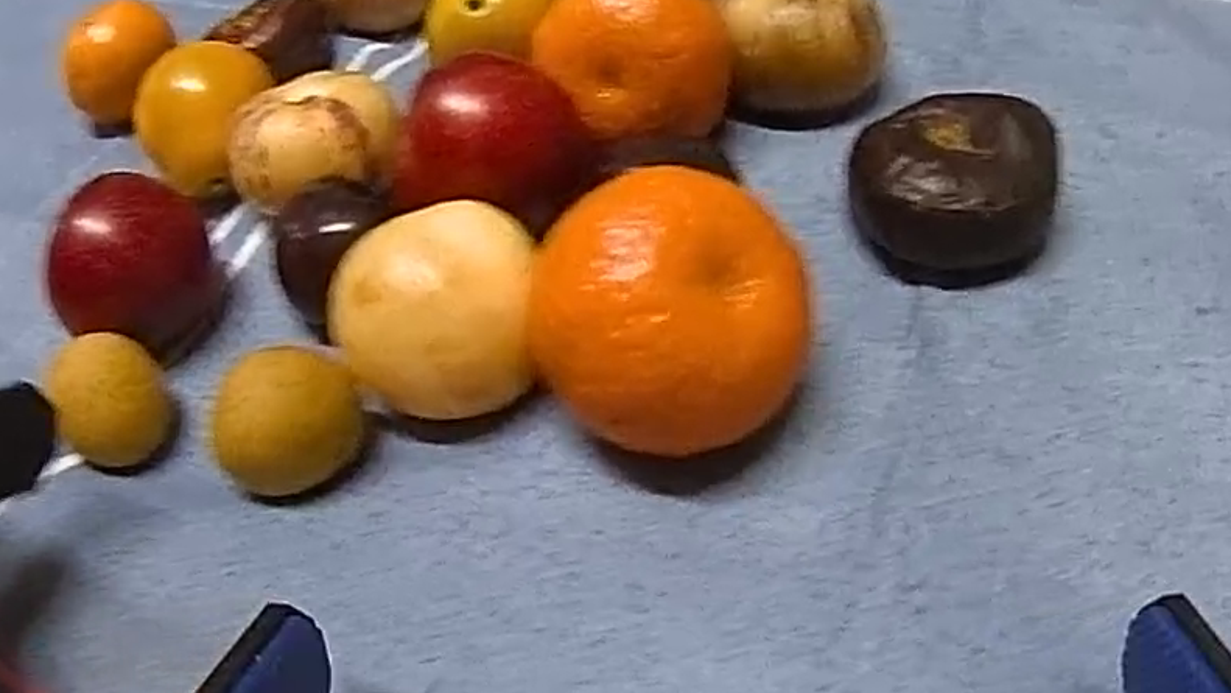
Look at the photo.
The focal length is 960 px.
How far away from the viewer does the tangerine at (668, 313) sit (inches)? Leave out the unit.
5.4
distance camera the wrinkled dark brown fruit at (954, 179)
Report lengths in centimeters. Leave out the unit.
17.9
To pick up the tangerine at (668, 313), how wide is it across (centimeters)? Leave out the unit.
4.3
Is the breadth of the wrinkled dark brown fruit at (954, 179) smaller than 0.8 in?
no
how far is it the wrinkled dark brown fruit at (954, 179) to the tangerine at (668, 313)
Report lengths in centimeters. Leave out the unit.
7.2
